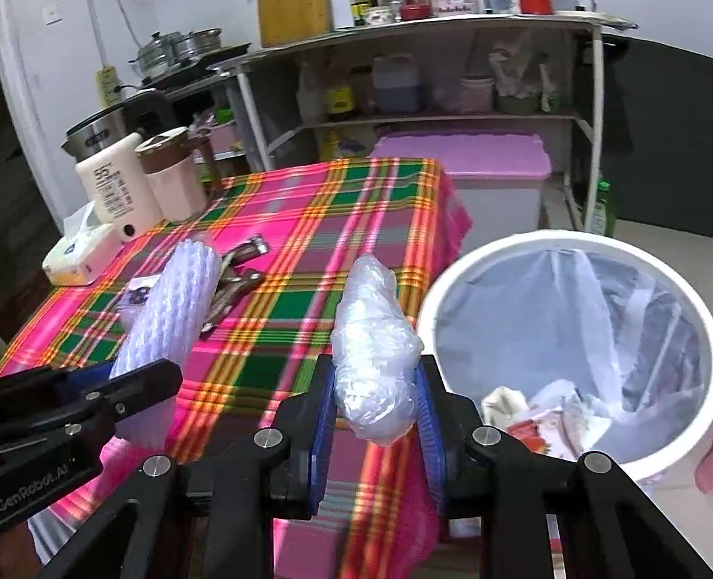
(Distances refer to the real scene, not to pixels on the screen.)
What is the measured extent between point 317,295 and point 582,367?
0.931 feet

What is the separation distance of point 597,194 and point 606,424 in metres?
0.859

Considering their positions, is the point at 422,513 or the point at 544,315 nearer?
the point at 422,513

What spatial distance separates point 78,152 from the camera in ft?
1.426

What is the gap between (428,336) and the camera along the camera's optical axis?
0.823 ft

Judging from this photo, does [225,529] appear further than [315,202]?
No

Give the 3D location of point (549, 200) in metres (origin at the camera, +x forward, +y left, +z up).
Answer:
(1.273, -0.749, 0.342)

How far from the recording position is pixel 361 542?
0.528 ft

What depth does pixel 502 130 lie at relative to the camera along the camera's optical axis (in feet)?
3.528

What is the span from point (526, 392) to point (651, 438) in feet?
0.457

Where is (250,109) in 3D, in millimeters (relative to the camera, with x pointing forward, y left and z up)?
(1011, 330, 548)

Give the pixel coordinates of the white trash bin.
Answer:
(700, 304)

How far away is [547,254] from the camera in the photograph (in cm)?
31.5

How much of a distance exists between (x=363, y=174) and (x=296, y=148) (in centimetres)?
89.5

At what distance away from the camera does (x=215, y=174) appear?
19.96 inches

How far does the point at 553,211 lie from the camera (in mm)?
1217

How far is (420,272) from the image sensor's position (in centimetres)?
32.3

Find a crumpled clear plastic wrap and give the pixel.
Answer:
[375,352]

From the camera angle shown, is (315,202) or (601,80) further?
(601,80)
